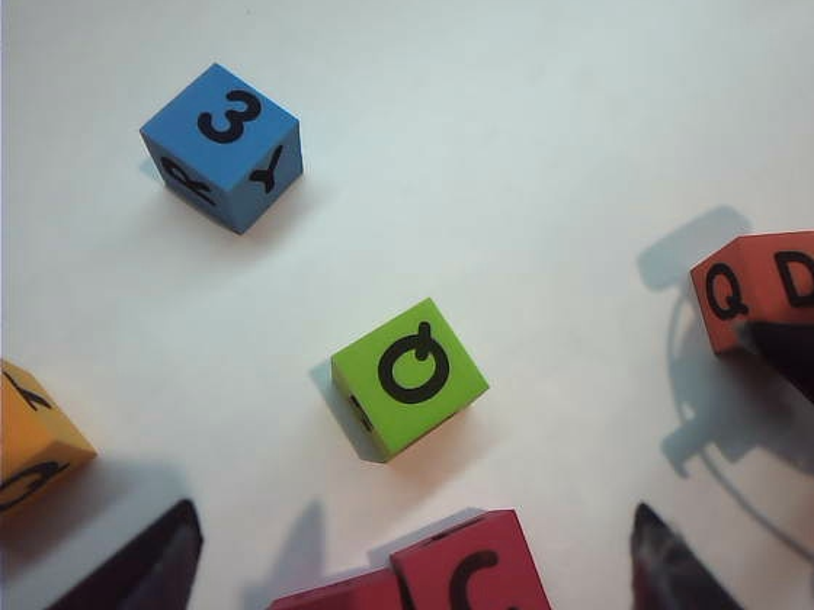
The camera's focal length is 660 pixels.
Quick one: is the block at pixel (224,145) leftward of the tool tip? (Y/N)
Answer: Y
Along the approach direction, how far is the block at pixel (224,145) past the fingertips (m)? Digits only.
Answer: 0.229
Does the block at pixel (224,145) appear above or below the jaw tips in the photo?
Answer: above
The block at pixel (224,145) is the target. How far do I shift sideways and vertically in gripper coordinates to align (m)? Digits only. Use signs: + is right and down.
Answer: -0.110, 0.022
